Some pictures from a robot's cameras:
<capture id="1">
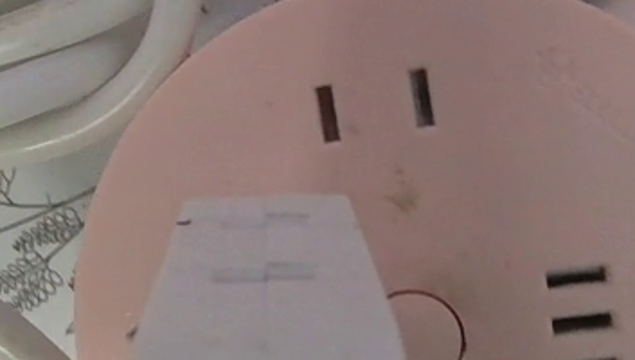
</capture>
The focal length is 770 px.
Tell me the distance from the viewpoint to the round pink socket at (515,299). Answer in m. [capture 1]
0.104 m

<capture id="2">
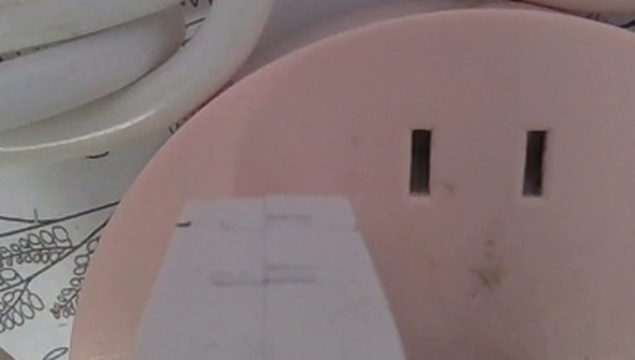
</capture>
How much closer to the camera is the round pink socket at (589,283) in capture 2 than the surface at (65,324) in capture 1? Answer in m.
0.055 m

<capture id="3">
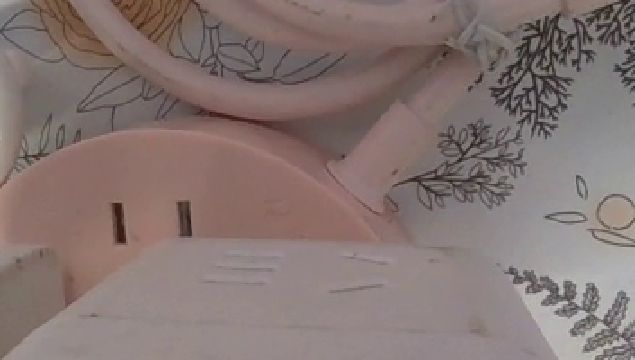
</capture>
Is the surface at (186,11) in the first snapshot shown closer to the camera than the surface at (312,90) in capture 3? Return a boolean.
True

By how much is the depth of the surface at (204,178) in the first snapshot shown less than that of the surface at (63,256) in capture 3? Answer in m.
0.031 m

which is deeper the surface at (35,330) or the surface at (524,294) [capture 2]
The surface at (35,330)

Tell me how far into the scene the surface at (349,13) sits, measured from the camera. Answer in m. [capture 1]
0.103 m

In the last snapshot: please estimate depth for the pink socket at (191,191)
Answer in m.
0.135 m

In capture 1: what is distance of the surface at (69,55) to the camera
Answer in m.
0.118 m

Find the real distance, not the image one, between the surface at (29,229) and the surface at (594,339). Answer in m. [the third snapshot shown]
0.114 m

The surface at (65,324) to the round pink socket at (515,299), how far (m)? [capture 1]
0.086 m

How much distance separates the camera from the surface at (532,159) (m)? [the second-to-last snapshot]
0.089 m

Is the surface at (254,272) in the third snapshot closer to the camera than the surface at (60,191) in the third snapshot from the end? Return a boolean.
True

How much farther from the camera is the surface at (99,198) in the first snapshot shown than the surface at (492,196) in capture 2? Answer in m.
0.021 m

